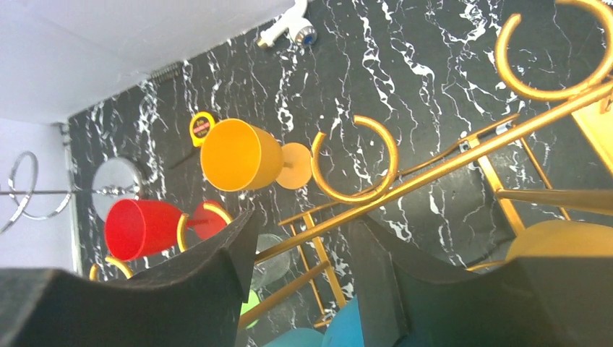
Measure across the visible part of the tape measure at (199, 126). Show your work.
Physical size ≈ 5.8 cm
Endpoints: (191, 139), (209, 113)
Size in the image = √((209 − 191)² + (139 − 113)²) = 32 px
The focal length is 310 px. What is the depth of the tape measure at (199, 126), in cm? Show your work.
Distance from the camera = focal length × physical size / size in the image = 310 × 5.8 / 32 = 56.2 cm
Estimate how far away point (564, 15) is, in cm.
37.6
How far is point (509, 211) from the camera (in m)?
0.350
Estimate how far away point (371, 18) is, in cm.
47.0
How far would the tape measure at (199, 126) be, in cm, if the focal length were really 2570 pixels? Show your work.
Distance from the camera = focal length × physical size / size in the image = 2570 × 5.8 / 32 = 465.8 cm
